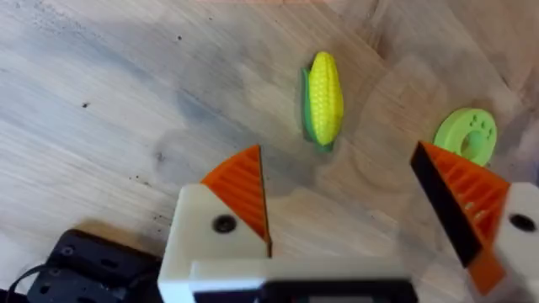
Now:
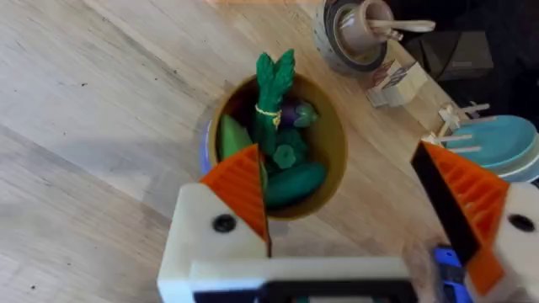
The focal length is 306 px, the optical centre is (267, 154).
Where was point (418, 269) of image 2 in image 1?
[535, 104]
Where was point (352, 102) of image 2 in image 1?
out of view
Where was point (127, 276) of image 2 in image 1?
[269, 56]
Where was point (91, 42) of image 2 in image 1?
out of view
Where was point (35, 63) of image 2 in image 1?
out of view
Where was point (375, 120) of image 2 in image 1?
out of view
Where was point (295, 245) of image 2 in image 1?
[423, 55]
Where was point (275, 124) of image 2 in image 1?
out of view
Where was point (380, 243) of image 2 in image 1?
[504, 69]
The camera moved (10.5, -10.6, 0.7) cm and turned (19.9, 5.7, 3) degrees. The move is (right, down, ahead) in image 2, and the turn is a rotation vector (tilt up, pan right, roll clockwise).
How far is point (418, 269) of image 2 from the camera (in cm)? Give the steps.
In image 1: (535, 104)
Lens distortion: small
With the camera's turn undone = (535, 104) rotated by (-19.9, -5.7, -3) degrees = (485, 199)
Parallax in y = 199 − 269 = -70 px
Pixels from centre = 199 − 154 = 45 px
Depth = (focal length × move down − pixels from centre × move ahead) ÷ parallax = (306 × (-10.6) − 45 × 0.7) ÷ (-70) = (-3243.6 − 31.5) ÷ (-70) = -3275.1 ÷ (-70) = 46.8 cm
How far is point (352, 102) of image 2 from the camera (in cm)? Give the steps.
In image 1: out of view, so can't triangulate
Depth by eye ≈ 46.4 cm
